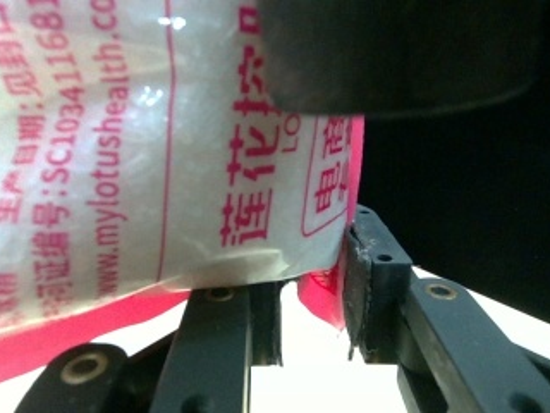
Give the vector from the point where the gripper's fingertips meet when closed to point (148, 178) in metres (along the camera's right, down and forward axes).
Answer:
(-0.029, -0.012, -0.057)

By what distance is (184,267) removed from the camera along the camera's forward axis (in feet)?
0.220

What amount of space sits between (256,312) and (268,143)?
0.037 m

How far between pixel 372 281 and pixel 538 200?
239mm

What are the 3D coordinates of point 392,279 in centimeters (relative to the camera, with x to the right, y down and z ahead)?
(2.3, 1.4, 7.3)

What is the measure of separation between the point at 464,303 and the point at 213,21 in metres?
0.063

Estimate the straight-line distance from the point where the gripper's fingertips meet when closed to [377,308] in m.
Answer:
0.042

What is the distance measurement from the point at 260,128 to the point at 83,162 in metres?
0.027

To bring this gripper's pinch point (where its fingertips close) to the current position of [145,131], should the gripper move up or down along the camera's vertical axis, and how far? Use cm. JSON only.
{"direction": "up", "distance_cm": 1.8}

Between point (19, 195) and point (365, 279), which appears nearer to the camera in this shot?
point (19, 195)

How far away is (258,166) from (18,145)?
0.115 feet

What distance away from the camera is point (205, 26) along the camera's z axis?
2.01 inches

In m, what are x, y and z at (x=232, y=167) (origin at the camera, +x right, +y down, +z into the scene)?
(-0.007, -0.006, 0.061)

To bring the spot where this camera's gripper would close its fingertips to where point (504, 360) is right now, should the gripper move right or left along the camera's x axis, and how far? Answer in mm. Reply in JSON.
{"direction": "right", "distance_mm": 23}

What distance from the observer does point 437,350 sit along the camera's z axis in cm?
5.9

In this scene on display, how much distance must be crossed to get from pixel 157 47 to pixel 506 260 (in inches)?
11.40

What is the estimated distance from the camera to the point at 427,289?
0.236 feet

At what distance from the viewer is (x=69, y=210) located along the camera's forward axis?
5.5cm

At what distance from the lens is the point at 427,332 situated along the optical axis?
2.48 inches

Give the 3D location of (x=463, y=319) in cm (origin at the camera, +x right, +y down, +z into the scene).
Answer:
(3.2, 1.9, 6.3)

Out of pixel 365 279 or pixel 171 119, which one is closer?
pixel 171 119

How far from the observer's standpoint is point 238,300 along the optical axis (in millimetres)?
69

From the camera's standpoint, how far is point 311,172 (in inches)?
2.68

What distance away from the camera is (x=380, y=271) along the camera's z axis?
0.073 metres

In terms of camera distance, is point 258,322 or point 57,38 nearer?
point 57,38
